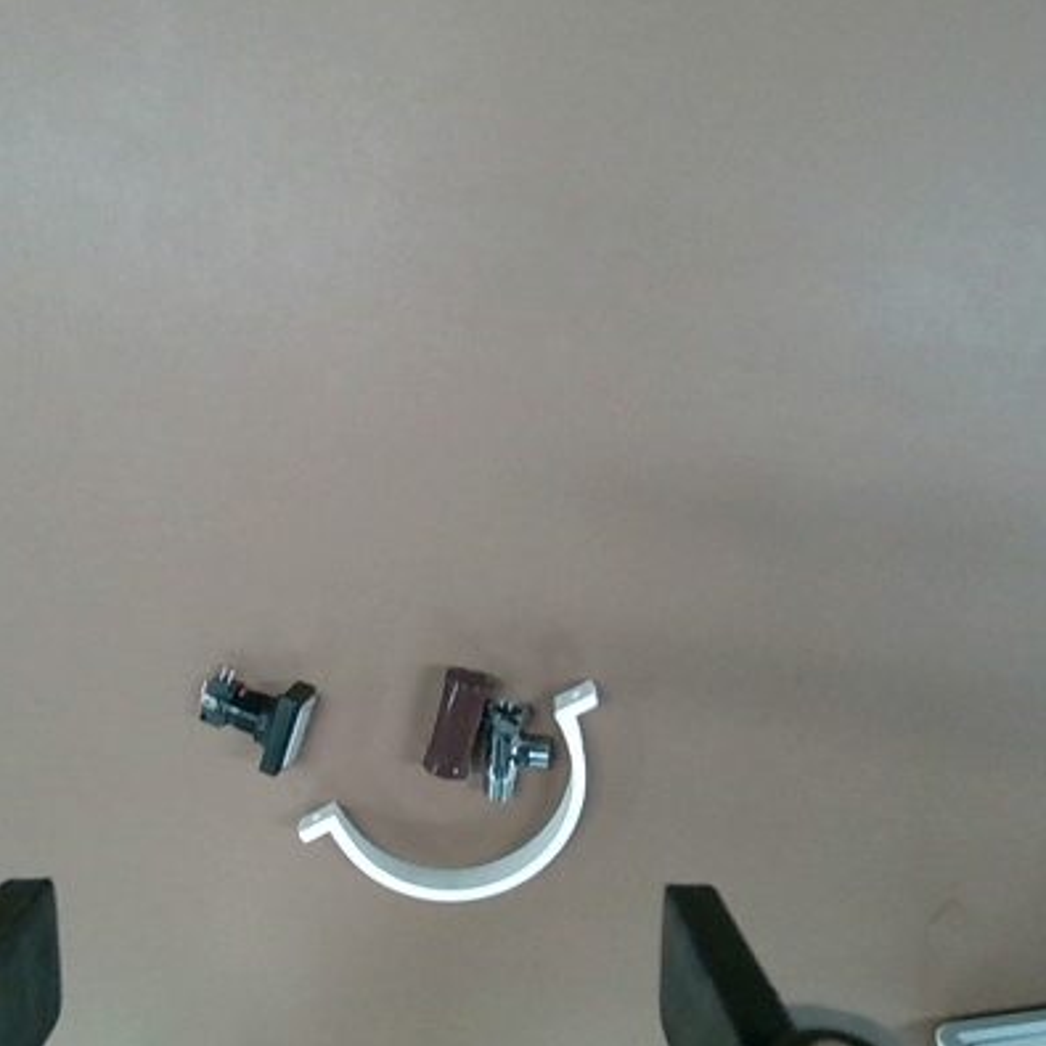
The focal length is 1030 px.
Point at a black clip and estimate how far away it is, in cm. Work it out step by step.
Location: (266, 711)
Endpoints: (199, 711), (305, 733)
Apparent span = sqrt((305 - 199)^2 + (733 - 711)^2) = 108 px
Actual span ≈ 6.7 cm
Depth = focal length * actual span / apparent span = 1030 * 6.7 / 108 = 63.9 cm
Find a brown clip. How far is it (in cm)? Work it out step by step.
Location: (459, 724)
Endpoints: (447, 780), (474, 672)
Apparent span = sqrt((474 - 447)^2 + (780 - 672)^2) = 111 px
Actual span ≈ 6.6 cm
Depth = focal length * actual span / apparent span = 1030 * 6.6 / 111 = 61.2 cm
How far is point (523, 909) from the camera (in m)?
0.65
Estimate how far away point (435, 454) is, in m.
0.59
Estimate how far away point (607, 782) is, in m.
0.63
